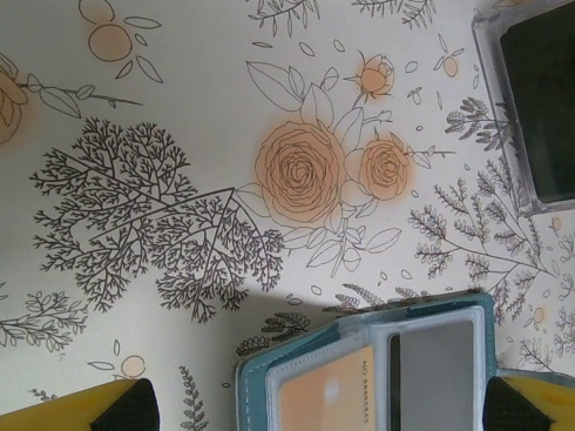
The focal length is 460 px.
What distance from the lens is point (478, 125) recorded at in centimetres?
22.7

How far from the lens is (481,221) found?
8.99 inches

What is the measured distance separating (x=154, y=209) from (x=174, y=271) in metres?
0.022

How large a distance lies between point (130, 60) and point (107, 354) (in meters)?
0.093

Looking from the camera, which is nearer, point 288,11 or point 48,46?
point 48,46

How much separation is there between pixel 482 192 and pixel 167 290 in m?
0.163

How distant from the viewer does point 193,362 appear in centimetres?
15.8

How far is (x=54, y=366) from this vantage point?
13.8cm

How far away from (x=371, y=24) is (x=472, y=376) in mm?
167

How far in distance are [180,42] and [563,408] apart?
14.7 cm

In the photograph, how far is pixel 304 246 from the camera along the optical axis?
17.9 cm

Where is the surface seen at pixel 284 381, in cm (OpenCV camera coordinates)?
(-0.1, 5.2, 14.1)

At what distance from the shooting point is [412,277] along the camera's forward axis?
0.206 meters

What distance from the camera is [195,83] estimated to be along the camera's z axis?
0.520ft

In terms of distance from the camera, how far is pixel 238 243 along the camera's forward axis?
166 millimetres

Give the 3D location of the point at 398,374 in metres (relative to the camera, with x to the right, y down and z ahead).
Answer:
(0.046, 0.066, 0.187)

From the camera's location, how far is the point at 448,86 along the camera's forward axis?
217mm

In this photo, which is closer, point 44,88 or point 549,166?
point 44,88

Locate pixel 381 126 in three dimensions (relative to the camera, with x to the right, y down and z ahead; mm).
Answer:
(41, -38, 197)

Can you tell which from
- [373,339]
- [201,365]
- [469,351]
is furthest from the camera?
[469,351]

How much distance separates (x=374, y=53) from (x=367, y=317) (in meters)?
0.112

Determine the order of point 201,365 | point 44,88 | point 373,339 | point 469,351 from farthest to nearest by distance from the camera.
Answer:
point 469,351, point 373,339, point 201,365, point 44,88

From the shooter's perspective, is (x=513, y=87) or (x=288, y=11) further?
(x=513, y=87)
